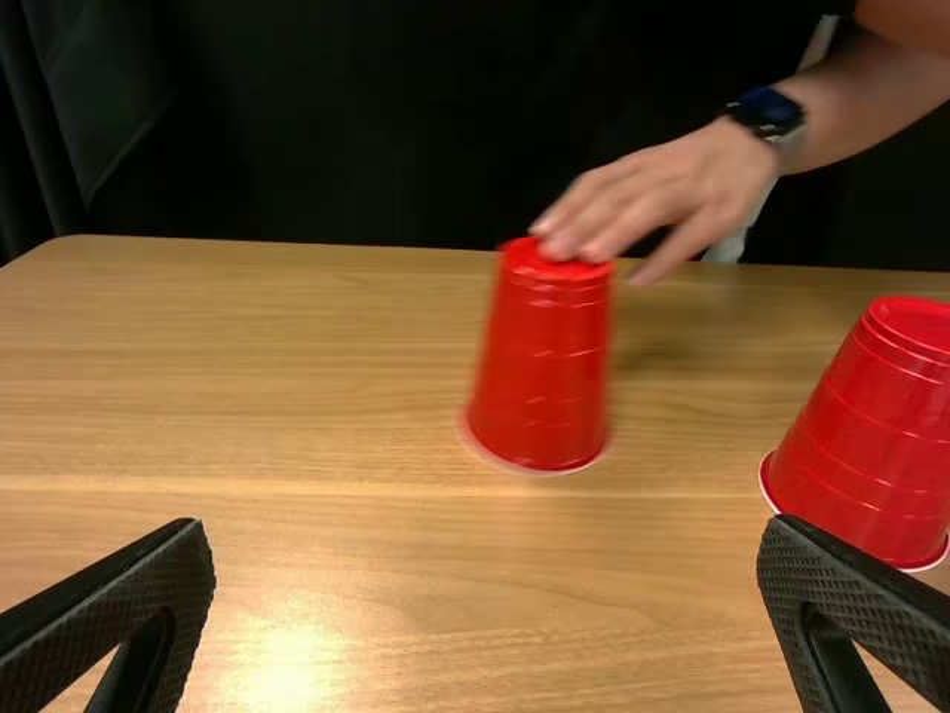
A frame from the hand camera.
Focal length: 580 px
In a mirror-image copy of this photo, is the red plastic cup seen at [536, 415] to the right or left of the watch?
Right
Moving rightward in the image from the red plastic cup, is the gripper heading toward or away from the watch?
Toward
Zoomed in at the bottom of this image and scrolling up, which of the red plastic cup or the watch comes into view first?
The red plastic cup
